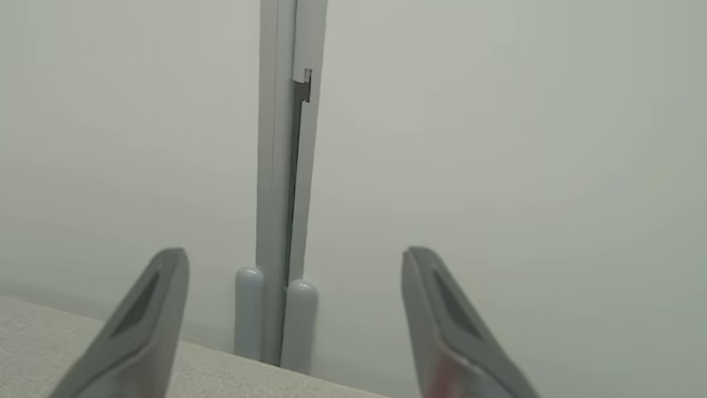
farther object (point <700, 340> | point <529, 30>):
Point <700, 340>.
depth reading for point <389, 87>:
20.6 in.
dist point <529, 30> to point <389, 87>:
5.1 in.
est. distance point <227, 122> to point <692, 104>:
17.0 in.
